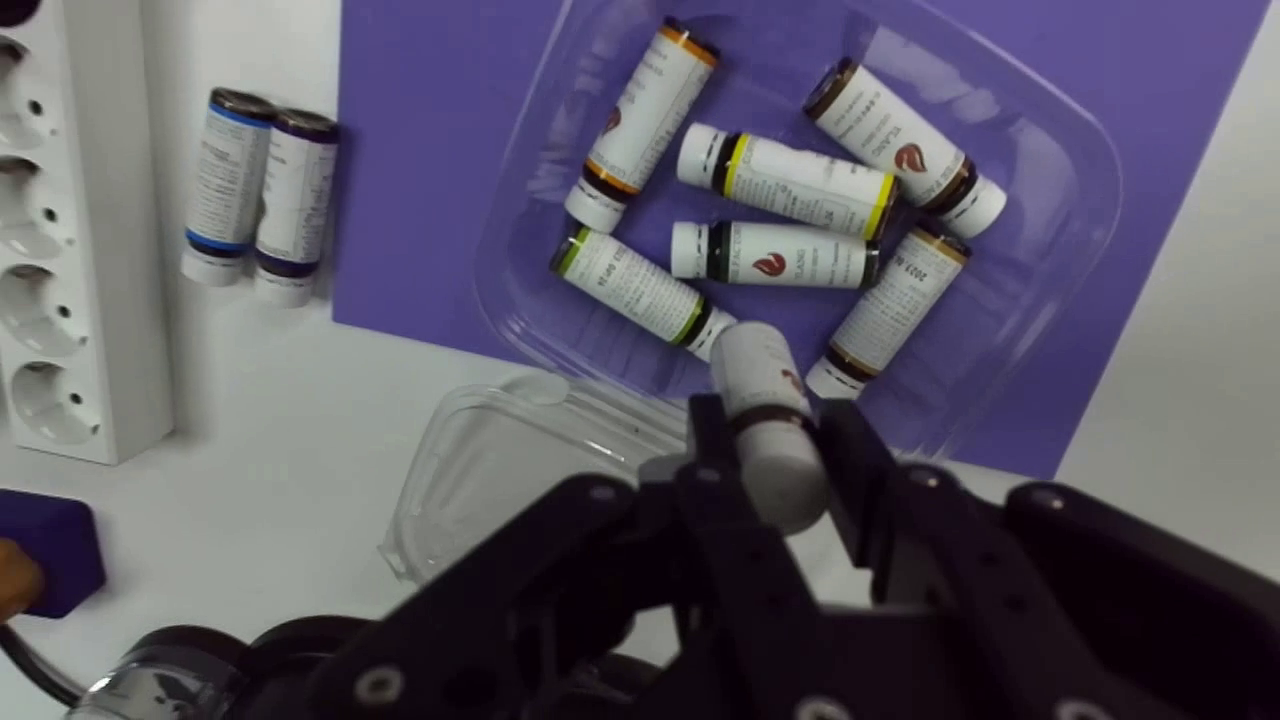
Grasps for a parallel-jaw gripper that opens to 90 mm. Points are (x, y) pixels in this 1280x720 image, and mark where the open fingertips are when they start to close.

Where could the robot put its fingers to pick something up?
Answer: [[187, 171], [354, 229]]

